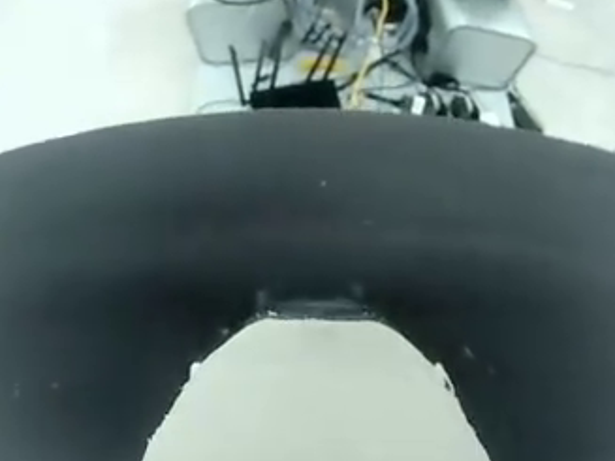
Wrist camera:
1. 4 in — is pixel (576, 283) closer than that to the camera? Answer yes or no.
no
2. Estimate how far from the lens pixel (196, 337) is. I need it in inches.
5.5 in
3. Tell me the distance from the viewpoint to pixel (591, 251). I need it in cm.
15.0 cm
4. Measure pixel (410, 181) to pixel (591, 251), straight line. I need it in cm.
9.3 cm
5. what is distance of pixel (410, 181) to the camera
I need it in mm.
156 mm
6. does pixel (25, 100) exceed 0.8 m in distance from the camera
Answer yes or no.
yes
